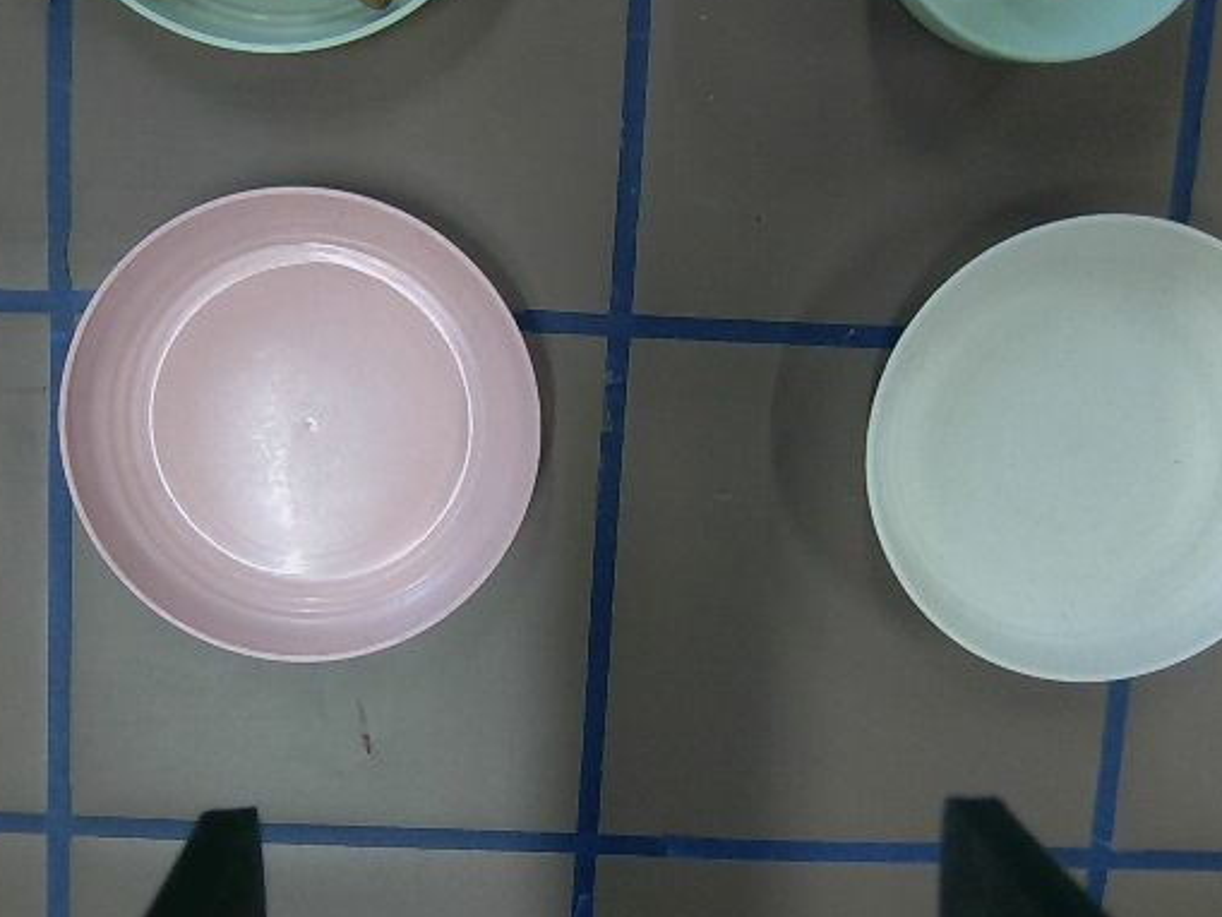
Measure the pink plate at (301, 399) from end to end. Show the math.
Actual size ≈ 20.4 cm
Endpoints: (61, 423), (538, 423)
Size in the image = 538 − 61 = 477 px
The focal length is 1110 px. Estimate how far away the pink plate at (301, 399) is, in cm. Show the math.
Distance from the camera = focal length × actual size ÷ size in the image = 1110 × 20.4 ÷ 477 = 47.5 cm
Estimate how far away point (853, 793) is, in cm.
52.0
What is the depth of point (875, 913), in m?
0.527
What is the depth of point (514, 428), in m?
0.488
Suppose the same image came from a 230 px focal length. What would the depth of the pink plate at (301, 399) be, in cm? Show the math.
Distance from the camera = focal length × actual size ÷ size in the image = 230 × 20.4 ÷ 477 = 9.8 cm
